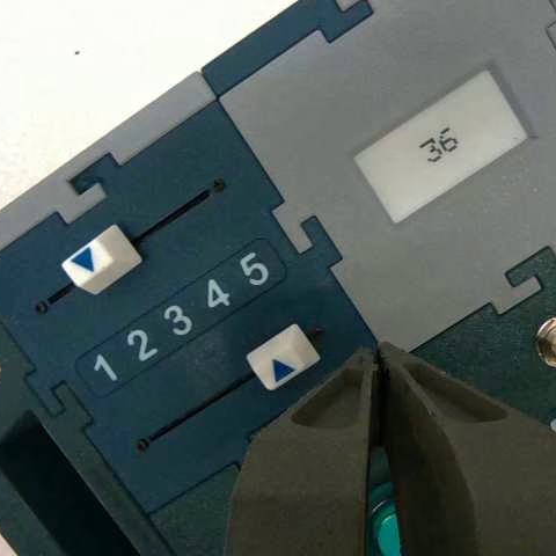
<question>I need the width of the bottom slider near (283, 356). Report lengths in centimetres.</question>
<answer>1.4 centimetres wide.</answer>
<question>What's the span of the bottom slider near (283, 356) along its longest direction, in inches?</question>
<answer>Around 0.8 inches long.</answer>
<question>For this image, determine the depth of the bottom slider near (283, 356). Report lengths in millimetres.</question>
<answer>It's 152 millimetres away.</answer>
